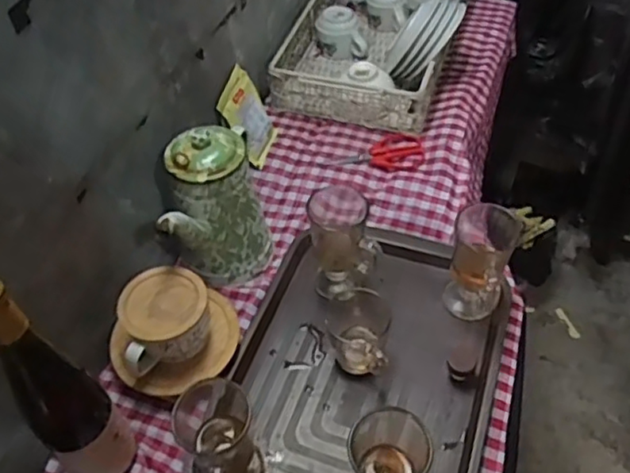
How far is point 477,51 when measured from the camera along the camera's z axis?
1079mm

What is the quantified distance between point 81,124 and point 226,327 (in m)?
0.287

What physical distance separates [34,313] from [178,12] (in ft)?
1.237

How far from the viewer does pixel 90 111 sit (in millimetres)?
628

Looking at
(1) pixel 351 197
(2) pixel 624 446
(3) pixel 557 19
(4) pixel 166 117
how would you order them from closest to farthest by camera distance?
(4) pixel 166 117
(1) pixel 351 197
(3) pixel 557 19
(2) pixel 624 446

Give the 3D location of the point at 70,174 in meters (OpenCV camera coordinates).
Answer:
(-0.245, -0.062, 0.619)

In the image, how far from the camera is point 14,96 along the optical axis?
526 mm

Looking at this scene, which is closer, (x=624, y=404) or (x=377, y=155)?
(x=377, y=155)

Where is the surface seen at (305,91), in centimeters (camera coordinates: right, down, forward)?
(-1.4, -22.5, 95.9)

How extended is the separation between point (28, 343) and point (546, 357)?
1.281 metres

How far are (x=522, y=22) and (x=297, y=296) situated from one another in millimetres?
767

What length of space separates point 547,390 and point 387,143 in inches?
32.51

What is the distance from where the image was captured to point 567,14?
3.931ft

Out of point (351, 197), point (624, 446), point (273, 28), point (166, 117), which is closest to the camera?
point (166, 117)

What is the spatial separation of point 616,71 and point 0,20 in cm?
107.9

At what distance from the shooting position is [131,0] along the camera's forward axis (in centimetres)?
63.8

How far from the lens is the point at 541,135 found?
1366 millimetres

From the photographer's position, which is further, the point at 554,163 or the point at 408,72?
the point at 554,163

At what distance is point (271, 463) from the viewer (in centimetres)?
68.3

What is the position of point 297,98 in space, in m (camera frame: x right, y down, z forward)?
(-0.028, -0.216, 0.971)

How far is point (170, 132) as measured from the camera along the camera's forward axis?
75.8 centimetres

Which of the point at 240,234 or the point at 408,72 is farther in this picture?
the point at 408,72

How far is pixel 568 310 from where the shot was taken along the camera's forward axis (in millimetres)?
1581
